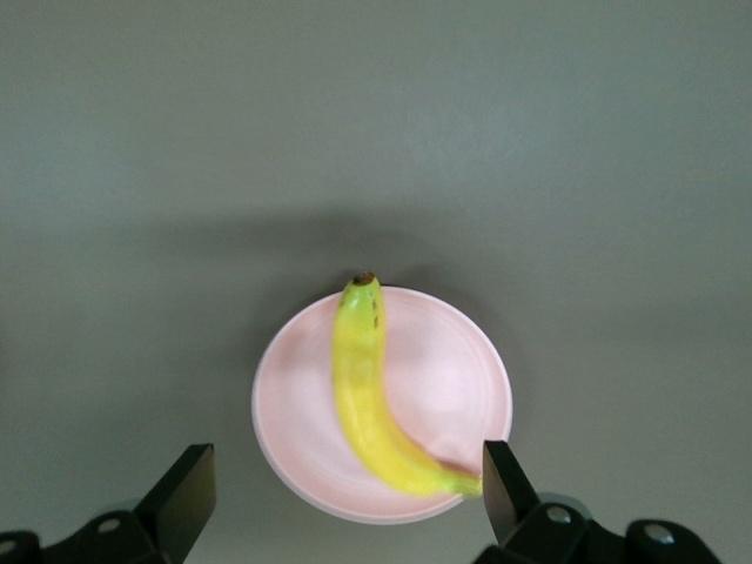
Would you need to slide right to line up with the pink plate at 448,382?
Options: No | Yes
Yes
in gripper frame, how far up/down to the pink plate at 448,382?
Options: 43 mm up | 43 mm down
43 mm down
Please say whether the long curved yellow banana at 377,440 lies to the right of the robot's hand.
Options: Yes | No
Yes
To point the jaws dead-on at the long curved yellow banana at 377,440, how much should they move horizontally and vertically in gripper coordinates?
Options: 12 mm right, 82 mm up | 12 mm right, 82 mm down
12 mm right, 82 mm down
